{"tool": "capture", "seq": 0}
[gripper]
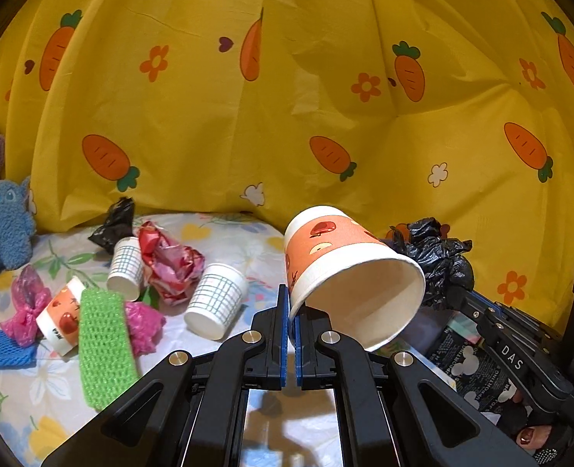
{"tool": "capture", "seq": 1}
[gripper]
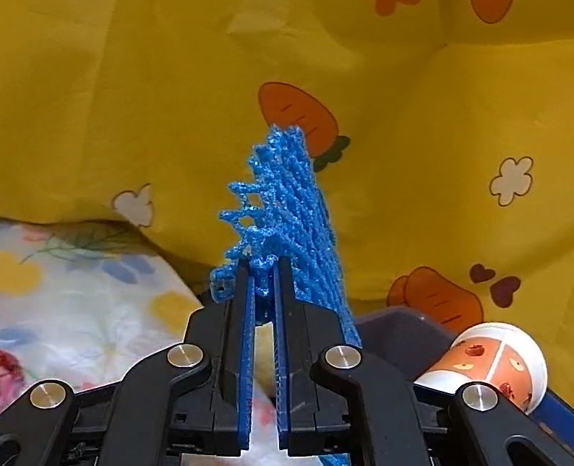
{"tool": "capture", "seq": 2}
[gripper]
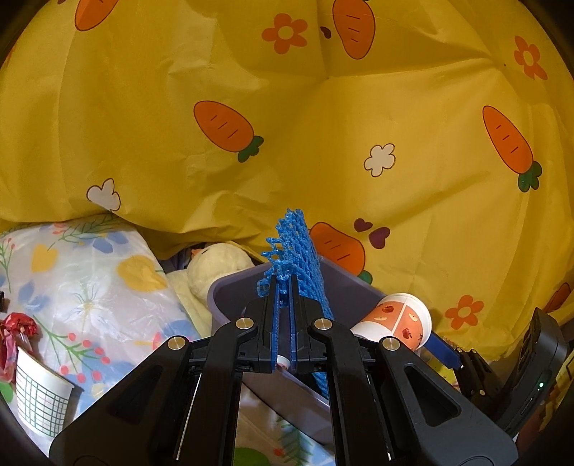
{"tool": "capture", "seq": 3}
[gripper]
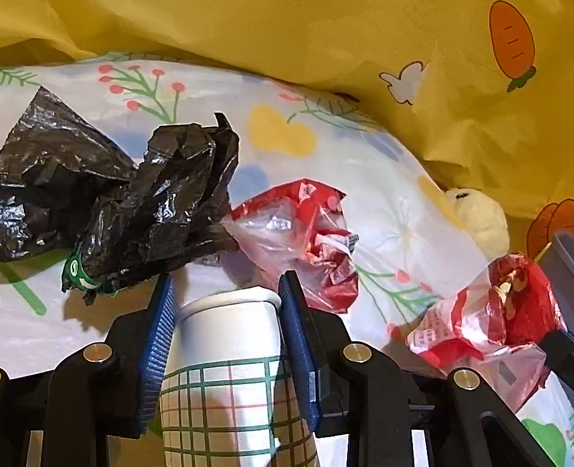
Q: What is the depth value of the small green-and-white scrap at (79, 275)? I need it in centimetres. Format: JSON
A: {"result_cm": 11.3}
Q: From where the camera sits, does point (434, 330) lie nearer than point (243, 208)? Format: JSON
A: {"result": true}
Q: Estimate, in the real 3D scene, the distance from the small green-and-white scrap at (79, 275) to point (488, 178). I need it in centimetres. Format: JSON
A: {"result_cm": 67.3}
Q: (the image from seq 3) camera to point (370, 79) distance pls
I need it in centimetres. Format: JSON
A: {"result_cm": 33.4}
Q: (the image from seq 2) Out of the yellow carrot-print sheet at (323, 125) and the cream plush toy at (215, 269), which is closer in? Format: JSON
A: {"result": "cream plush toy"}
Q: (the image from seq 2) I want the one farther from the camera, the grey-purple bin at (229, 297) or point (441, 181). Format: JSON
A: {"result": "point (441, 181)"}
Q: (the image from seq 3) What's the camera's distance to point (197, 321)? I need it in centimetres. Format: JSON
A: {"result_cm": 10.5}
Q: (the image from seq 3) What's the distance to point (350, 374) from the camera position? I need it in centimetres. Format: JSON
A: {"result_cm": 7.8}
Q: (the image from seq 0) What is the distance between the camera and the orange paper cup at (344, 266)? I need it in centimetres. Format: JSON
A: {"result_cm": 9.3}
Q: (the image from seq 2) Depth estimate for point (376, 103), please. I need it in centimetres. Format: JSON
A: {"result_cm": 34.9}
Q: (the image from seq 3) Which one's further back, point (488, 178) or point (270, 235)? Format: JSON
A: {"result": "point (488, 178)"}
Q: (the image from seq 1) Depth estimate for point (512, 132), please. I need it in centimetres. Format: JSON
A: {"result_cm": 52.4}
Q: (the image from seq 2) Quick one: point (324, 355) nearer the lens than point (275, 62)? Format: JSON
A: {"result": true}
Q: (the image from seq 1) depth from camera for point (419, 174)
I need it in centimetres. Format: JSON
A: {"result_cm": 62.6}
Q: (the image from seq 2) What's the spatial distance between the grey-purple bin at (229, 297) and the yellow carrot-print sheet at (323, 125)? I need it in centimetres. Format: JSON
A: {"result_cm": 38.2}
